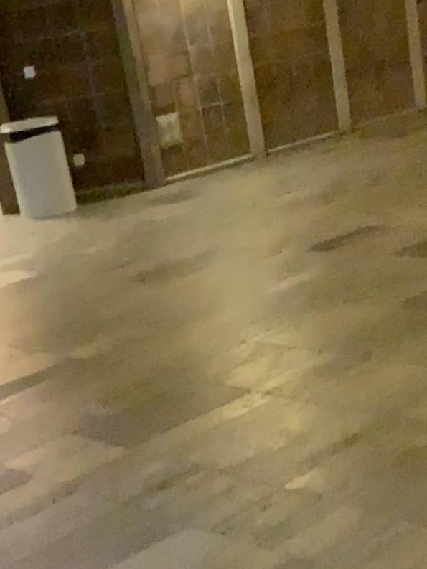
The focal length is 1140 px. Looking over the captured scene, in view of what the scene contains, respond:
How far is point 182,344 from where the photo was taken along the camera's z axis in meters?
5.02

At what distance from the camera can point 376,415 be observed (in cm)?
384

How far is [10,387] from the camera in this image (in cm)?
488

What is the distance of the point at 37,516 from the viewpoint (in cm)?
354

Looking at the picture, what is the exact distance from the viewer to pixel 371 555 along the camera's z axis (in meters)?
2.91

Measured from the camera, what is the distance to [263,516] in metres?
3.25
